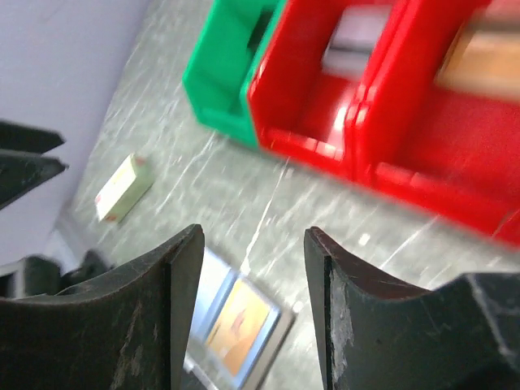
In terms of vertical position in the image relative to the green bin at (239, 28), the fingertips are further down.
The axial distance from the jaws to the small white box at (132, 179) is 248 mm.
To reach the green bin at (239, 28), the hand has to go left.
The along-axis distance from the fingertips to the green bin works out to 333 mm.
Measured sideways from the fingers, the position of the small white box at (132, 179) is 205 mm left.
